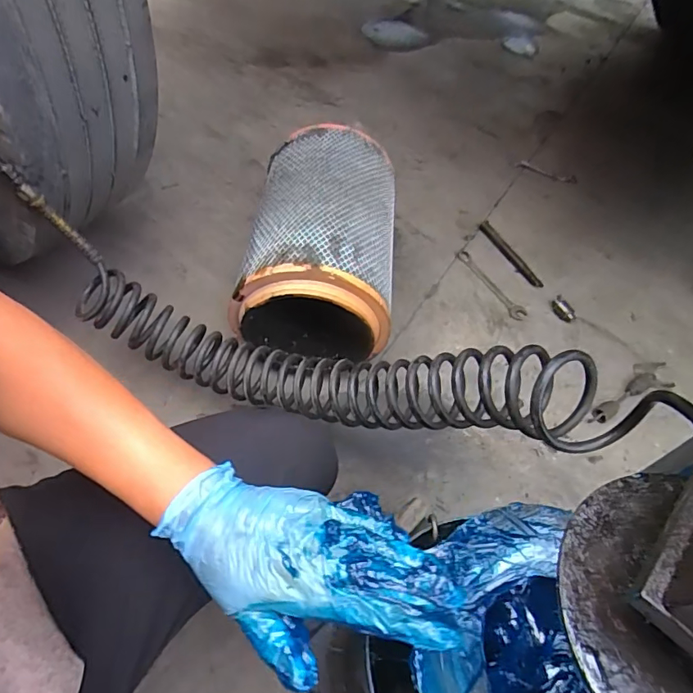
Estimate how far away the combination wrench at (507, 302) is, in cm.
112.4
